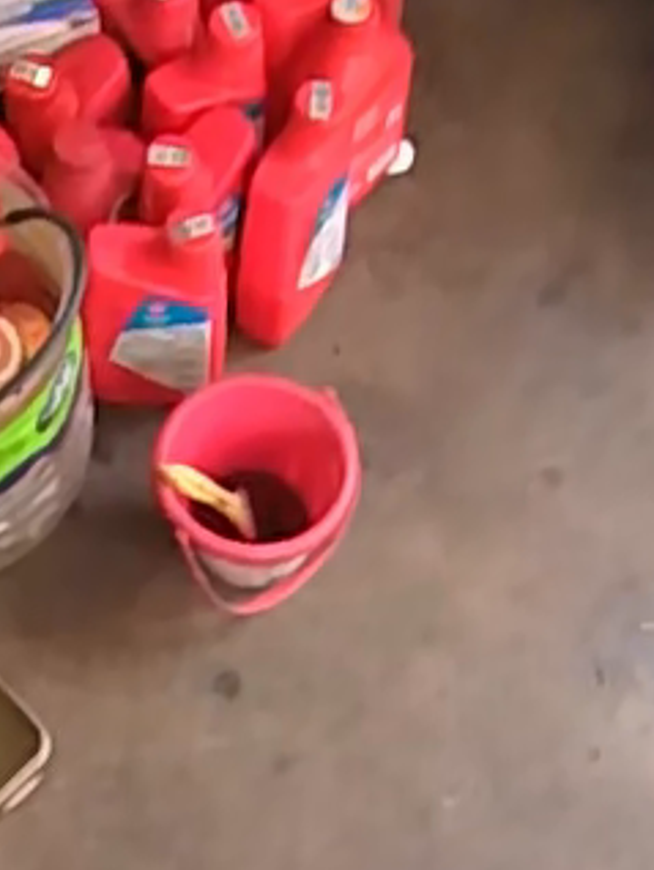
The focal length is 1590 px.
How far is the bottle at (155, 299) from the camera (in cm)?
123.9
